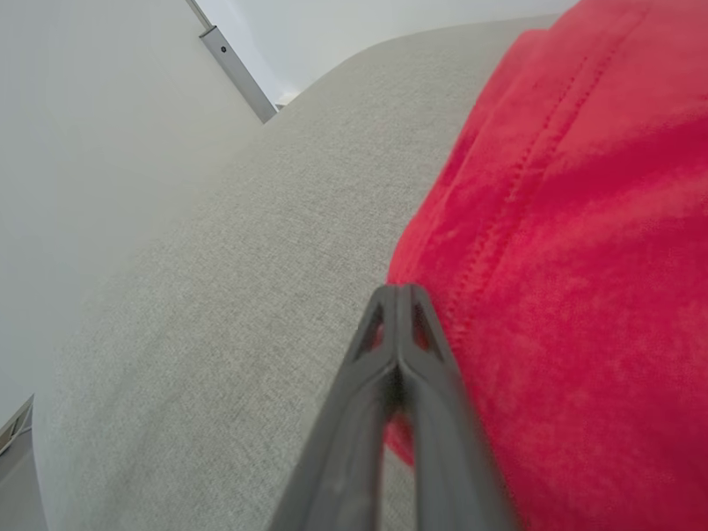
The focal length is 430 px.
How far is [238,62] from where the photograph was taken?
0.95 meters

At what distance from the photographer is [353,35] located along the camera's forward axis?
25.54 inches

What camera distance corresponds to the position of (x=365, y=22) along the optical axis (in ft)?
2.00

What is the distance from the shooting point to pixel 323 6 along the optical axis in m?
0.65
